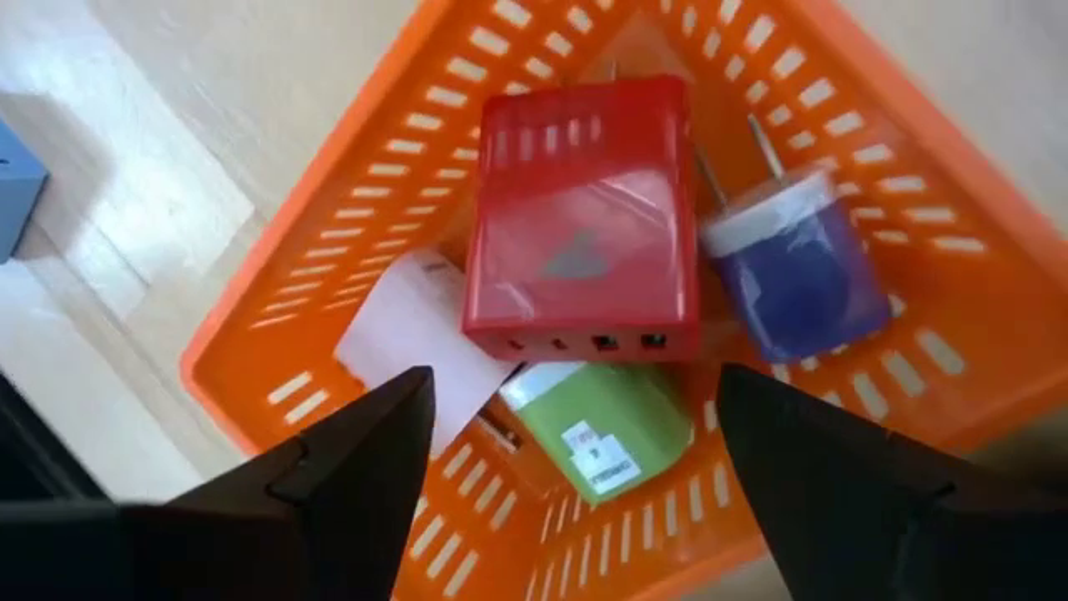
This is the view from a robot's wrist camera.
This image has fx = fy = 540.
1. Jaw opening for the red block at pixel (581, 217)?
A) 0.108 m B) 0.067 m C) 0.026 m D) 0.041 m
D)
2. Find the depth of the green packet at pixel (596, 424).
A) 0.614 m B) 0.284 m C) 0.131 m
C)
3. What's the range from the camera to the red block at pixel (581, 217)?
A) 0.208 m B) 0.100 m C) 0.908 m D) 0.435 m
B)
